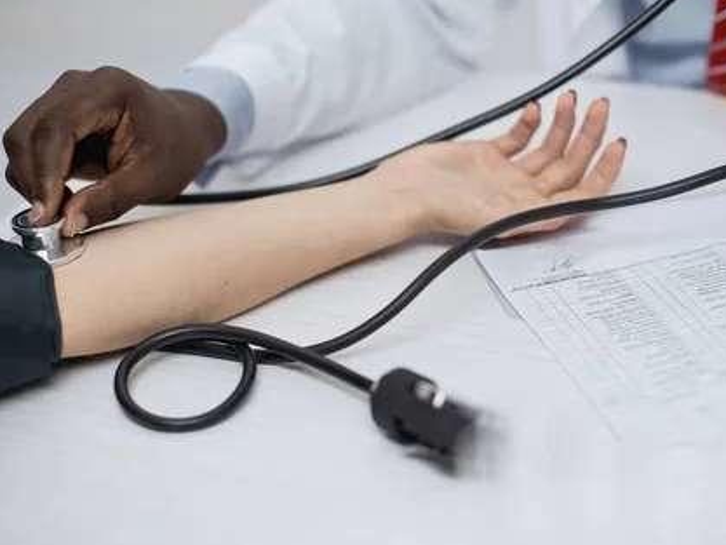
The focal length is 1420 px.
Find the distance between the stethoscope chest piece at [46, 239] and the camera. Give it in inches. A rough figure will do. Number only.

33

Compare the spot at pixel [80, 350] with the spot at pixel [625, 119]: which one is closer to the camera?

spot at pixel [80, 350]

Kindly provide the distance between the stethoscope chest piece at [46, 239] and the spot at pixel [309, 4]. Give it in inches. A rough figure will do. Number only.

15

Find the distance between the spot at pixel [467, 159] and the camera. Give it in inches. A rough figure will do. Number only.

40

Tell me if the spot at pixel [309, 4] is beyond 30 in from the camera.

yes

